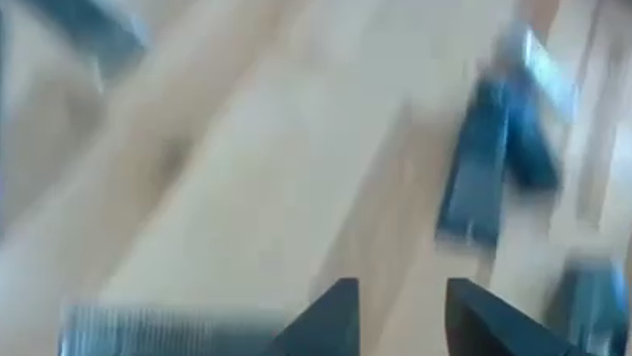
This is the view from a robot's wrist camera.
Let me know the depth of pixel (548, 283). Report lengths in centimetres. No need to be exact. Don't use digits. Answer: Thirty-three centimetres
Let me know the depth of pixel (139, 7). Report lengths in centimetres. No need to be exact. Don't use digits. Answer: Thirty centimetres
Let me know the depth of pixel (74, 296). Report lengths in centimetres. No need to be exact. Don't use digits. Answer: Twenty-four centimetres
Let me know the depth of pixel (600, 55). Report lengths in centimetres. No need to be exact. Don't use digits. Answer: Forty-four centimetres
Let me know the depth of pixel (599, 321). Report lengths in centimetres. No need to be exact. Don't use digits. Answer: Twenty-eight centimetres
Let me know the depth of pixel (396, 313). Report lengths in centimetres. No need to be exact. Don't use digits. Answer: Twenty-eight centimetres
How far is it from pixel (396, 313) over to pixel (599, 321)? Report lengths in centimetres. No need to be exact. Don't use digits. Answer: Twelve centimetres
